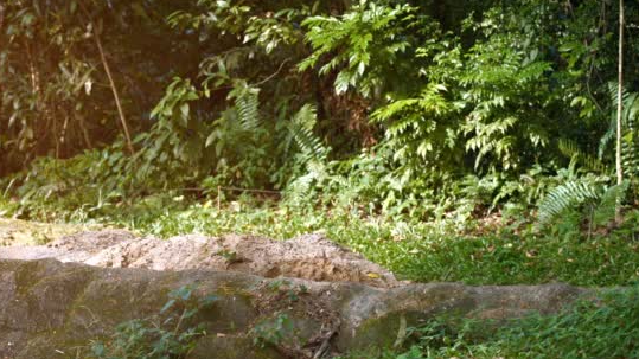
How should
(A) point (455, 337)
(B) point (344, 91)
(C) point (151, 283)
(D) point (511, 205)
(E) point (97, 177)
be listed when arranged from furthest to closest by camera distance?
1. (E) point (97, 177)
2. (B) point (344, 91)
3. (D) point (511, 205)
4. (C) point (151, 283)
5. (A) point (455, 337)

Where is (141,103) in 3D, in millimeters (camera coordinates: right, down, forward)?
(-2306, -984, 11149)

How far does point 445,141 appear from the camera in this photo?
7.87 m

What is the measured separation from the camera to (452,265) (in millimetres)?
6101

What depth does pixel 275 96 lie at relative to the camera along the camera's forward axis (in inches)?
393

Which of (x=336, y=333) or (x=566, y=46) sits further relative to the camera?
(x=566, y=46)

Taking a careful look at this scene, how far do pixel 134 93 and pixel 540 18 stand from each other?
213 inches

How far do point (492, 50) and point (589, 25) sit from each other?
0.91 meters

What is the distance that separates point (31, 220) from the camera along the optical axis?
9.48 meters

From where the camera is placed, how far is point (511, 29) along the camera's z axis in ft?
26.2

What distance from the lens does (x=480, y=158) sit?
783 centimetres

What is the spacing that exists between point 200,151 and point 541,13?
3973 millimetres

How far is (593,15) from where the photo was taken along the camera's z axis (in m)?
7.80

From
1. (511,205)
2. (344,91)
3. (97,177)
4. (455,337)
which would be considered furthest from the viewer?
(97,177)

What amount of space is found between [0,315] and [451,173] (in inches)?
177

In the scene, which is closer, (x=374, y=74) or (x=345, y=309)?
(x=345, y=309)

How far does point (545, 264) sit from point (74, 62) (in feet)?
23.1

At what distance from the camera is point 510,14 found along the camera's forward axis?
8.02 m

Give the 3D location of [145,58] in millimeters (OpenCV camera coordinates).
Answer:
(-2276, -1579, 11227)

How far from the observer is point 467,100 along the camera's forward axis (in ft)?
25.7

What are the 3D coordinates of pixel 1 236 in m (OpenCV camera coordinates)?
(-3.01, 0.54, 8.15)

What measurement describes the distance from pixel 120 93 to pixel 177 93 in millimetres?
1934
